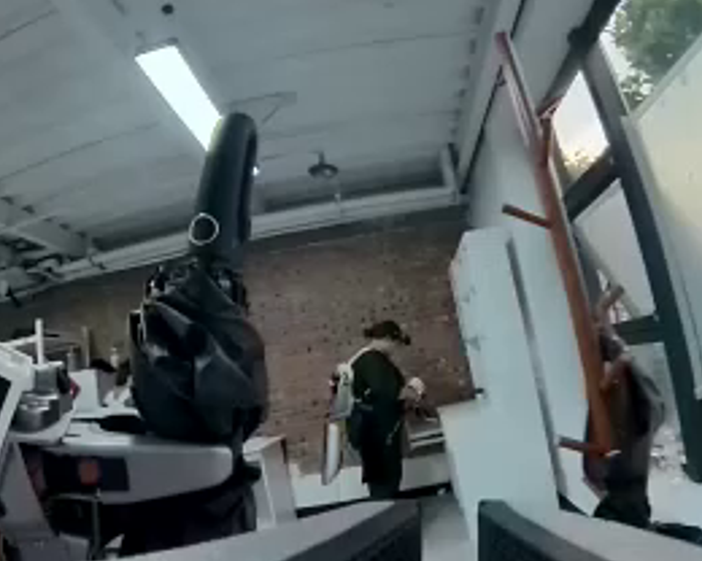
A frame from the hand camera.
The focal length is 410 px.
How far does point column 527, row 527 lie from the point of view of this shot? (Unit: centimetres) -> Measured from the camera, point column 527, row 527 is 7.4 centimetres away.
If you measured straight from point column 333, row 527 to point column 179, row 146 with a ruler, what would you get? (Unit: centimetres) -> A straight line from point column 333, row 527 to point column 179, row 146 would be 327.2 centimetres long.
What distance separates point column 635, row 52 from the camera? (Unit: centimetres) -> The depth of point column 635, row 52 is 135.6 centimetres.
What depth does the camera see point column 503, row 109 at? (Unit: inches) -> Point column 503, row 109 appears at a camera distance of 97.5 inches.
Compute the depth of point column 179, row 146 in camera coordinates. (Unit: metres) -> The z-distance from the camera to point column 179, row 146 is 2.933 metres.
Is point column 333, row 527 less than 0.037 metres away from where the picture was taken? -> no
